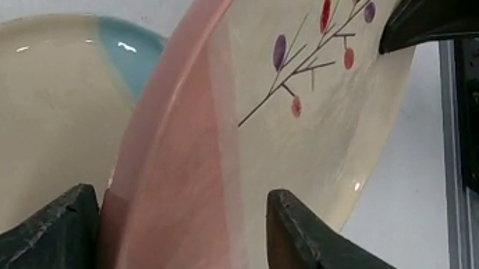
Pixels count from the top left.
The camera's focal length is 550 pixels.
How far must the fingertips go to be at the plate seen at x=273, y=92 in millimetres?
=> 52 millimetres
